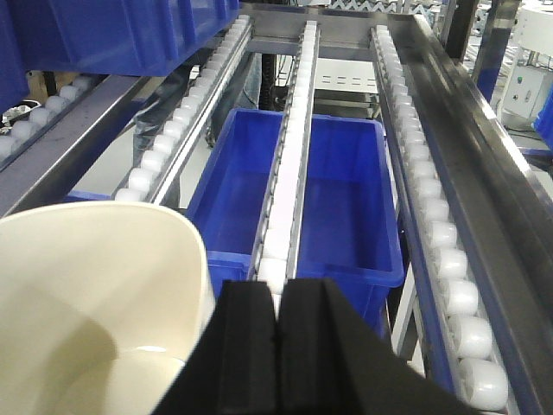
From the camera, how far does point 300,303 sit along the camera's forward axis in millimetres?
102

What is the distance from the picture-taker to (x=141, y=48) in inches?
20.07

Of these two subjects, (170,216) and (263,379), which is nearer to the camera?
(263,379)

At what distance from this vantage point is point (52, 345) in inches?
9.91

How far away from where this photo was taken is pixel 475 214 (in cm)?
47.6

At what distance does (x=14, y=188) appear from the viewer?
361 millimetres

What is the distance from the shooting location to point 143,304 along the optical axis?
10.46 inches

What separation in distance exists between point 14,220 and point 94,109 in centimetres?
31.1

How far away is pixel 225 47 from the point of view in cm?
77.6

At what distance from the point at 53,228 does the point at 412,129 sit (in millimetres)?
430

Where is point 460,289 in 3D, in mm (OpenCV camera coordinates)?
(145, 76, 342)

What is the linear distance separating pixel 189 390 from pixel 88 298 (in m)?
0.211

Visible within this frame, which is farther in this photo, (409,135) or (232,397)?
(409,135)

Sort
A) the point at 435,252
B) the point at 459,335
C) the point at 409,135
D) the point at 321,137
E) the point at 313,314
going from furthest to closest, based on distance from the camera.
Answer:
the point at 321,137
the point at 409,135
the point at 435,252
the point at 459,335
the point at 313,314

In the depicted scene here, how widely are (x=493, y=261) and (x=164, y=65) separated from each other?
422mm

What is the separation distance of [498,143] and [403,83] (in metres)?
0.206

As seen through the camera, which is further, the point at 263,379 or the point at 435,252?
the point at 435,252

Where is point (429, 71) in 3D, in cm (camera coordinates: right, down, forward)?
(27.8, -22.3, 79.0)

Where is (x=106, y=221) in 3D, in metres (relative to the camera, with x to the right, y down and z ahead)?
(-0.091, 0.016, 0.230)

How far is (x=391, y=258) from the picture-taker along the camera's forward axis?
66.4cm

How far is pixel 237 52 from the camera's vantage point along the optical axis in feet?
2.635

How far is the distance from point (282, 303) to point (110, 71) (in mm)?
508

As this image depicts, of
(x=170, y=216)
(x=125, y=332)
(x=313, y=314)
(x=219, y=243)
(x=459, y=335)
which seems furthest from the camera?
(x=219, y=243)
